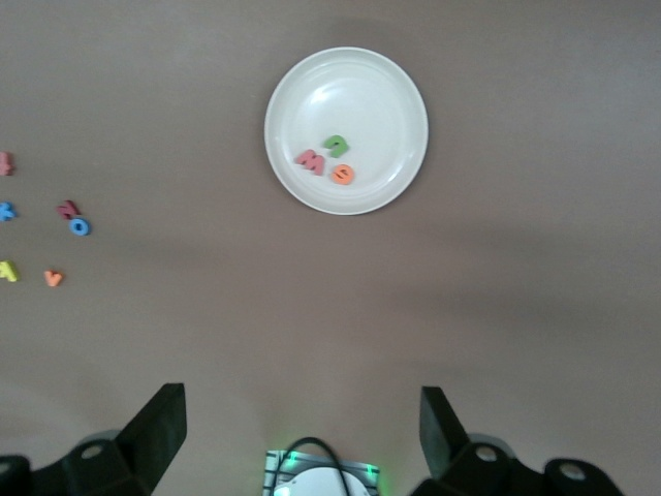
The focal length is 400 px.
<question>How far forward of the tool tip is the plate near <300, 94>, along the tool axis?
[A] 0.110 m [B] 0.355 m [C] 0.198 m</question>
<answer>B</answer>
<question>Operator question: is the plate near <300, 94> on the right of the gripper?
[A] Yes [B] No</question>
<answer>B</answer>
